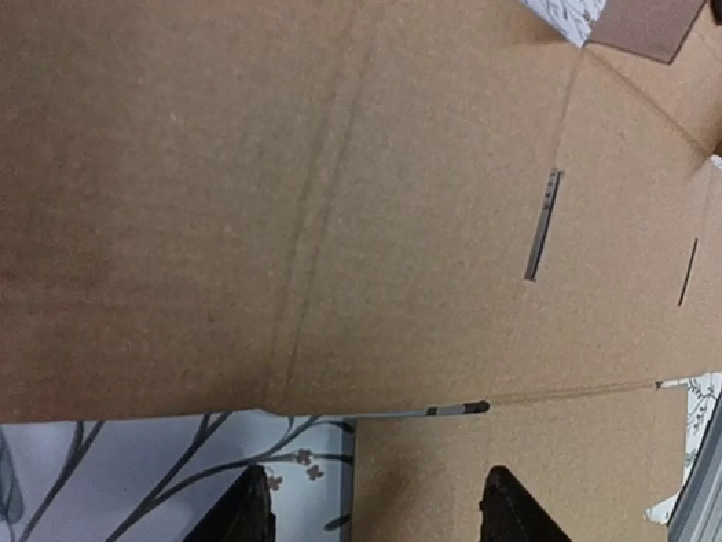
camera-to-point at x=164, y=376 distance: 8 cm
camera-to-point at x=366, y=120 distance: 9 cm
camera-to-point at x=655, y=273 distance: 15 cm
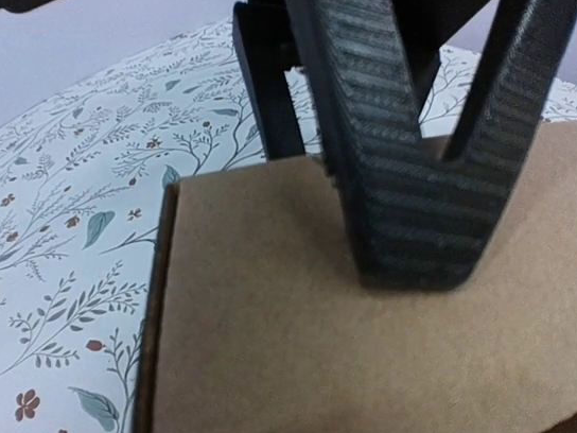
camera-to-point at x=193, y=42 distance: 50 cm
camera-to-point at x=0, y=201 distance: 25 cm
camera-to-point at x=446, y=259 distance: 4 cm
